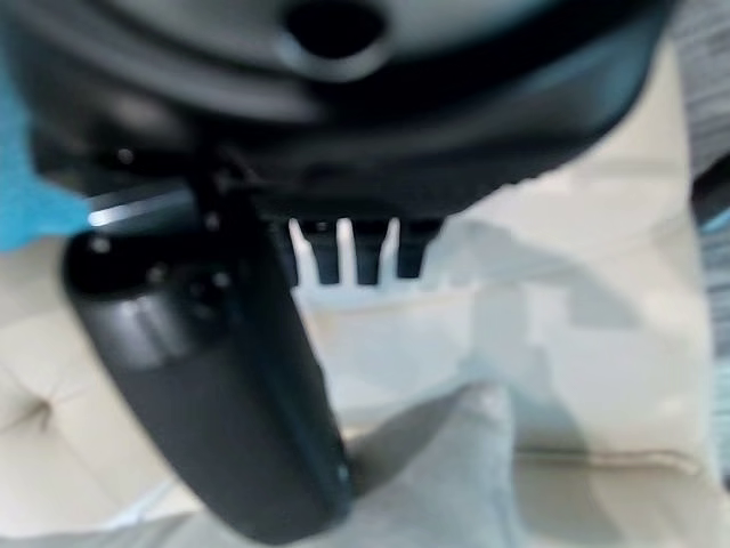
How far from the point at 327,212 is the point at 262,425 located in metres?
0.05

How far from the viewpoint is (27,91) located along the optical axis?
51 millimetres

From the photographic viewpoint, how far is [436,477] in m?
0.12

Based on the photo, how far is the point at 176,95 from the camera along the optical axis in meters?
0.05

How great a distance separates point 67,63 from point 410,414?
139mm

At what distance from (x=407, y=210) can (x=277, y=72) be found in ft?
0.14

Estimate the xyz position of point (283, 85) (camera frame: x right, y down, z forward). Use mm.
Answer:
(-11, -27, 47)

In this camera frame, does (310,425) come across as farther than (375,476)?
No

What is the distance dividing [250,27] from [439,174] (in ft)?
0.12

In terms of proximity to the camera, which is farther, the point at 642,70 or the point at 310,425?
the point at 310,425

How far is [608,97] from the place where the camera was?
55mm

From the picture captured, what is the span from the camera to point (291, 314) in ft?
0.23

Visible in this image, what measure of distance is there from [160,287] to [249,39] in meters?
0.04

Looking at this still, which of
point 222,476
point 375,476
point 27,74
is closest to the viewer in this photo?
point 27,74

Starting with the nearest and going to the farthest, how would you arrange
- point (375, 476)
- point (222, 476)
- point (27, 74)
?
point (27, 74) → point (222, 476) → point (375, 476)

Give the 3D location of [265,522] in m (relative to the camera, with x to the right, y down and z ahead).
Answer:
(-0.025, 0.060, 0.087)

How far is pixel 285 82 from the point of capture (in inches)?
1.85

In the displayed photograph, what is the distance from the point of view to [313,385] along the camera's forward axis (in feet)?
0.26

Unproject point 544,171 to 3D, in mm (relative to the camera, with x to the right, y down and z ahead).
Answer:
(36, -22, 68)

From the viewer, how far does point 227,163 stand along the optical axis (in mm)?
54

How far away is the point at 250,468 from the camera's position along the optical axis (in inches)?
2.89

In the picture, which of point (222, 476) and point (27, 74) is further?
point (222, 476)
